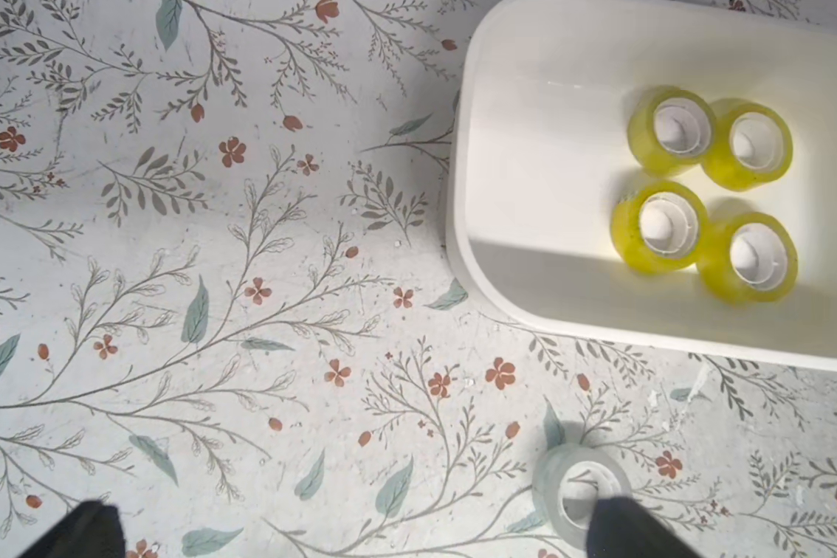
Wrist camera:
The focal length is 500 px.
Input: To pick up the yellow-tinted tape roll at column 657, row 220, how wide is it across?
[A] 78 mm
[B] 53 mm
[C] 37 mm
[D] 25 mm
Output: B
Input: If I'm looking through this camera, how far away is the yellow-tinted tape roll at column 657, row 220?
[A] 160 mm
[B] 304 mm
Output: B
